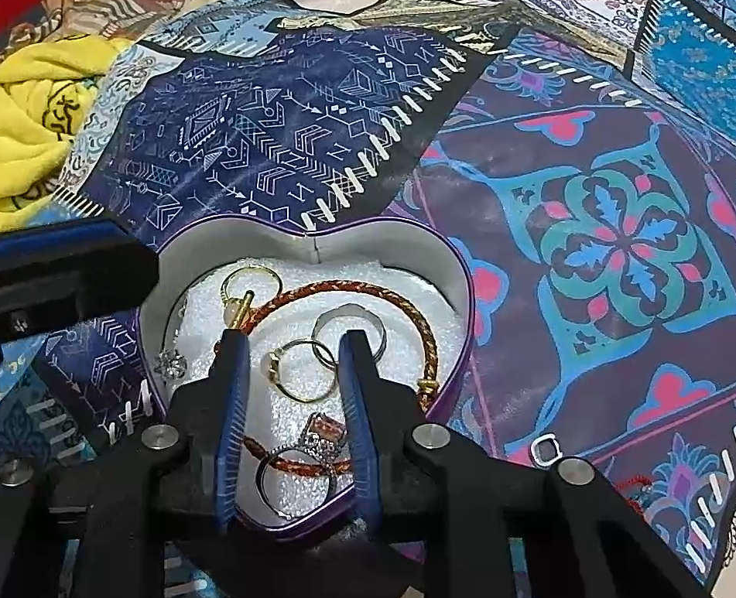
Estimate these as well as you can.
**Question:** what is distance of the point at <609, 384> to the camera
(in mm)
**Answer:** approx. 152 millimeters

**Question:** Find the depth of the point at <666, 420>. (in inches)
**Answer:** approx. 5.8 inches

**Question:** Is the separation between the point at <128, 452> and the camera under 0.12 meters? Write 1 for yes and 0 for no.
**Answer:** 1

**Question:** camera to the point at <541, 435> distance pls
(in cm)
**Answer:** approx. 14.8 centimeters

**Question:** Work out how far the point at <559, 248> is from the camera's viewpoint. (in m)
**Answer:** approx. 0.175 meters

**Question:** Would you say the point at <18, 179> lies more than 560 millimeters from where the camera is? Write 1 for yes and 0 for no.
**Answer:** 0

